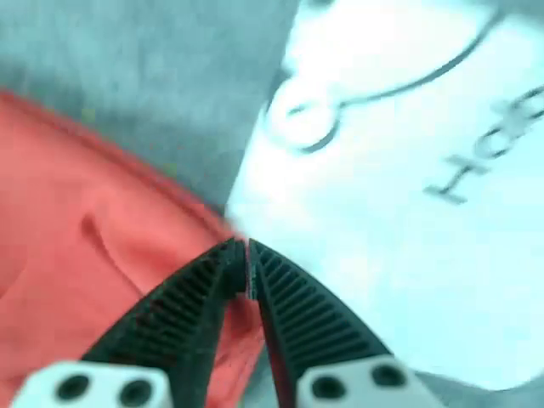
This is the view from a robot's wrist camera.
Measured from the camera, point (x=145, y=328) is 3.5 in away.
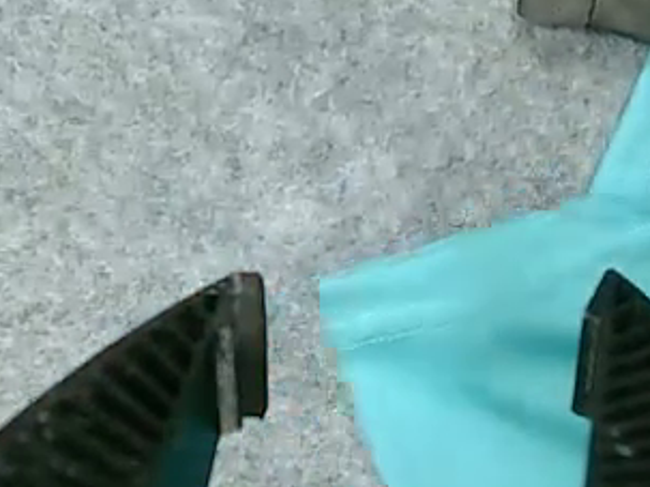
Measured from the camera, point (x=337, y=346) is 8.8 in away.
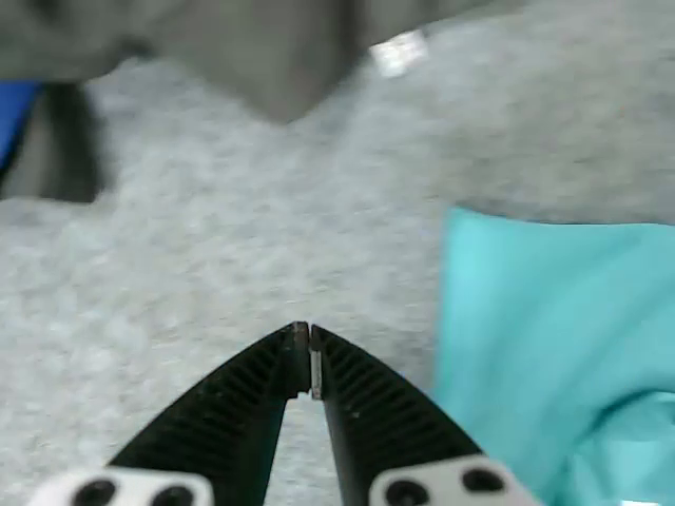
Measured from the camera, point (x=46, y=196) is 6.6 in away.
